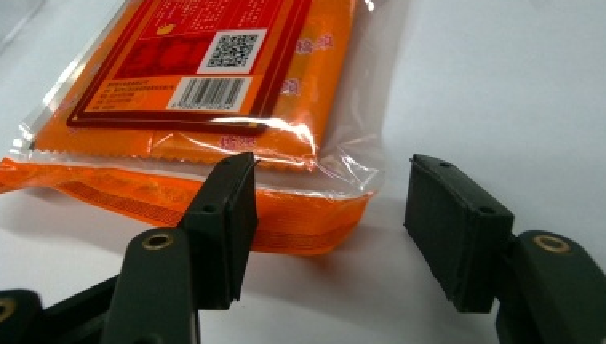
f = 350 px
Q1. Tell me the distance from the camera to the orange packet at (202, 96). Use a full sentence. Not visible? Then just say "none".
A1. The orange packet at (202, 96) has a depth from the camera of 5.5 in.

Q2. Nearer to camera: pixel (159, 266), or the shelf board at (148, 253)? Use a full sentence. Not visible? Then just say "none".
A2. none

